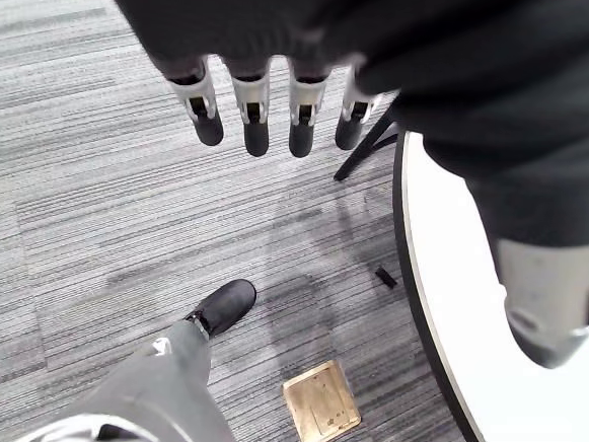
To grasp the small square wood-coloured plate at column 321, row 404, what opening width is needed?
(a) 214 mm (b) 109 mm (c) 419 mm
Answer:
b
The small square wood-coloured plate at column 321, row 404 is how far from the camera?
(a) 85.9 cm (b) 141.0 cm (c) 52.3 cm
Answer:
c
